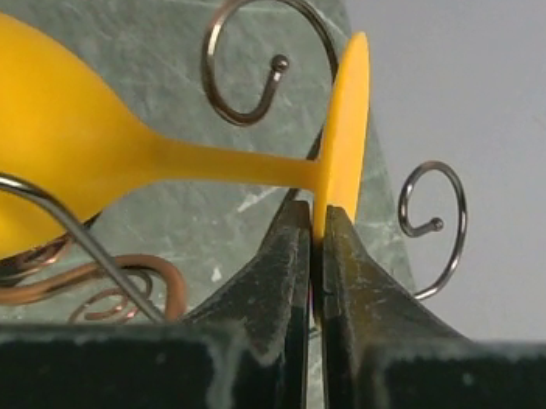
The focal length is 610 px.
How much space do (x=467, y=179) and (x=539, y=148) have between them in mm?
104

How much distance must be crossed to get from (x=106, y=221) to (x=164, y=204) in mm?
55

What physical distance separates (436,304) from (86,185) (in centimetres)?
71.8

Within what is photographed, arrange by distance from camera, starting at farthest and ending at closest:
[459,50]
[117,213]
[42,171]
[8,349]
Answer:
[459,50]
[117,213]
[42,171]
[8,349]

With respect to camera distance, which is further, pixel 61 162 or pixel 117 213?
pixel 117 213

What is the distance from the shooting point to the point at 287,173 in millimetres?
165

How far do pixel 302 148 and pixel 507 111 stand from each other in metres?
0.217

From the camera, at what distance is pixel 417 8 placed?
1.971ft

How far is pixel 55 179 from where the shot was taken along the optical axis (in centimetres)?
16.1

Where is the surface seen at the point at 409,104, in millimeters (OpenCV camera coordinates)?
(156, -113, 675)

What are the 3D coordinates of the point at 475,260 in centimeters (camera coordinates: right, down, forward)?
(24.3, 6.7, 72.2)

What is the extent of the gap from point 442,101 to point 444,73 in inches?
1.33

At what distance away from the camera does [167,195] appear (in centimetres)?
55.5

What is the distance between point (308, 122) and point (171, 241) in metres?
0.201

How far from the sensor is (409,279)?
2.693 feet

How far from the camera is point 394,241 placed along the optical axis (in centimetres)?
78.5

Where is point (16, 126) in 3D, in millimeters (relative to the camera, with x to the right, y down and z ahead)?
(-63, -19, 154)

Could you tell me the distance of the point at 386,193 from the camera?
2.502ft

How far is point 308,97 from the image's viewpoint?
653 mm

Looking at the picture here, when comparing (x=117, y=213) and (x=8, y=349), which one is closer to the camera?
(x=8, y=349)

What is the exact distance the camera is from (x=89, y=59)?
0.489m

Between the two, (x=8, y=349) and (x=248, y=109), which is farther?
(x=248, y=109)

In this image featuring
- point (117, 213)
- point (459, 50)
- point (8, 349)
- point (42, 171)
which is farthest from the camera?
point (459, 50)
